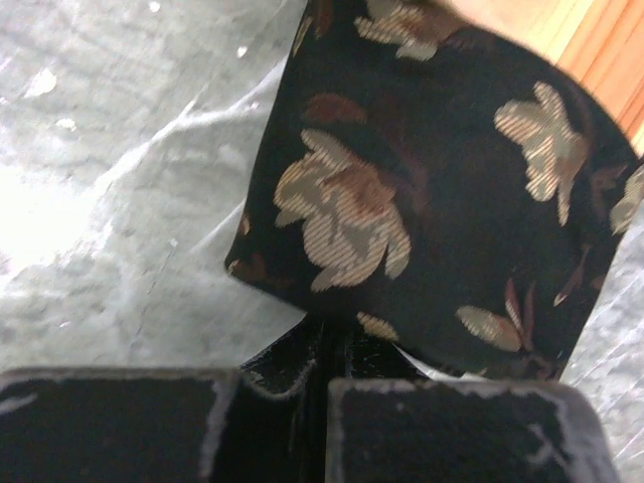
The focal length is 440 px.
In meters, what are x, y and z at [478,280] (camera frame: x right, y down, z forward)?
(0.031, 0.008, 0.084)

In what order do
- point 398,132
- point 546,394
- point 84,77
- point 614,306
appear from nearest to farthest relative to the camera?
point 546,394 < point 398,132 < point 84,77 < point 614,306

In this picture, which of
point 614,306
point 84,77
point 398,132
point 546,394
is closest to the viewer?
point 546,394

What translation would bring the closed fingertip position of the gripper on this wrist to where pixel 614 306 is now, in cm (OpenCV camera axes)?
(13.6, 1.3, 5.0)

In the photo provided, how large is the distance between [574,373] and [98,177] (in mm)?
220

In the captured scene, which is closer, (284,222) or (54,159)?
(284,222)

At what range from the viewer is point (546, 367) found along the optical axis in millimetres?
99

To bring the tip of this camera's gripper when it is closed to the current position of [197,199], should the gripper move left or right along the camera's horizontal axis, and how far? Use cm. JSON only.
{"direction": "left", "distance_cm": 4.3}

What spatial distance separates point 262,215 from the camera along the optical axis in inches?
3.48

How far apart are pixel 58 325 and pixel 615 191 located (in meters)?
0.153

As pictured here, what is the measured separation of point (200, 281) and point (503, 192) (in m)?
0.094

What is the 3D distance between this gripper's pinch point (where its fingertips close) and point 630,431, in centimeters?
21.5

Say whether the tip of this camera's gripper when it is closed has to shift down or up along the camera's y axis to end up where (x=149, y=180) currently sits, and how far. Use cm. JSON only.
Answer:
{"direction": "up", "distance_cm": 3.5}

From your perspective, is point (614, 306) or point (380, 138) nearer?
point (380, 138)

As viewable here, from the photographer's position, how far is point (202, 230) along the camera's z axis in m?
0.134

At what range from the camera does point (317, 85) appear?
0.086 metres

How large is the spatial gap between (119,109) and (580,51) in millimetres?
145

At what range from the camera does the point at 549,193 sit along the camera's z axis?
0.086m

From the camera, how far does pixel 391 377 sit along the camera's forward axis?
74 mm

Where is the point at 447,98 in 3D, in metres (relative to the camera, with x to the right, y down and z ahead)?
(0.024, -0.028, 0.082)

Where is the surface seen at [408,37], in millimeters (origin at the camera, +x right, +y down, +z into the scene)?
(17, -40, 83)

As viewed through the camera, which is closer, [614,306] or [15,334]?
[15,334]

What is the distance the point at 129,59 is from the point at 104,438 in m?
0.108

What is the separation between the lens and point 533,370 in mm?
96

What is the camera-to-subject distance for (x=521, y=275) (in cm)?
8.7

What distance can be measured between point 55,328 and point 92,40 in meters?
0.079

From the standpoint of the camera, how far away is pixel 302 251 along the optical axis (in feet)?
0.280
